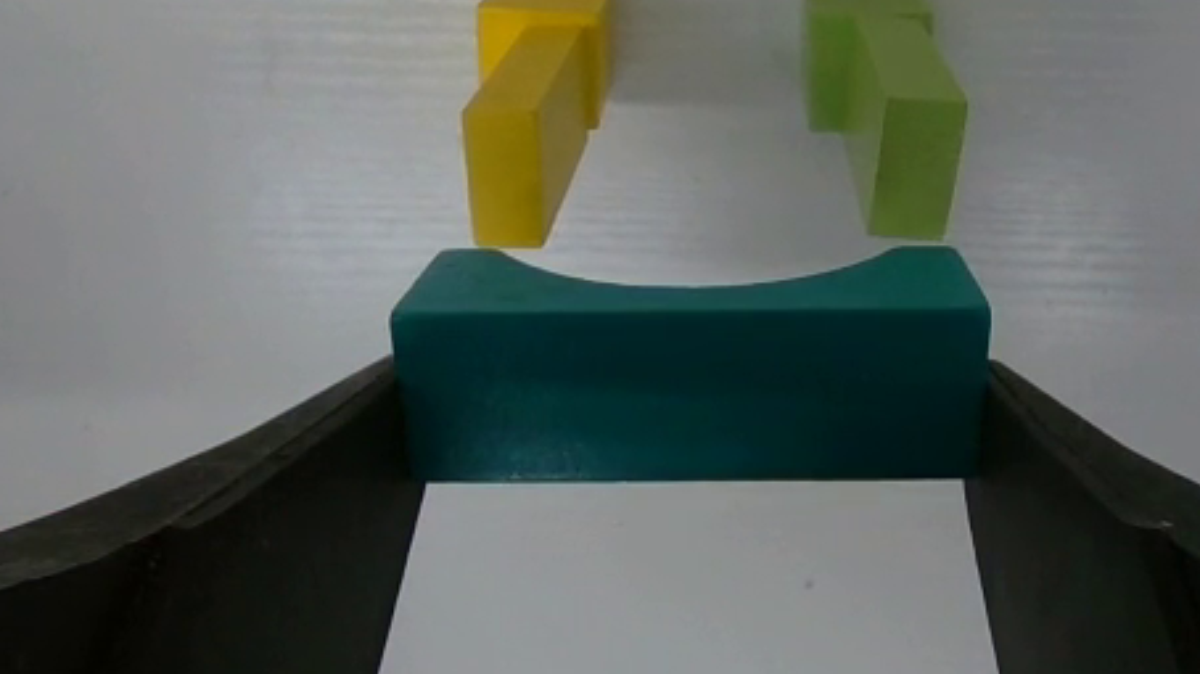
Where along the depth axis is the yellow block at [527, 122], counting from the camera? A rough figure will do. 0.17m
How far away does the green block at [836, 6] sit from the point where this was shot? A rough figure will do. 0.21m
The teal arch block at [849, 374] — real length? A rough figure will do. 0.08m
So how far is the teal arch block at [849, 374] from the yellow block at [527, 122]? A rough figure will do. 0.07m
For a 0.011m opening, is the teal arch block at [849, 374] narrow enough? nope
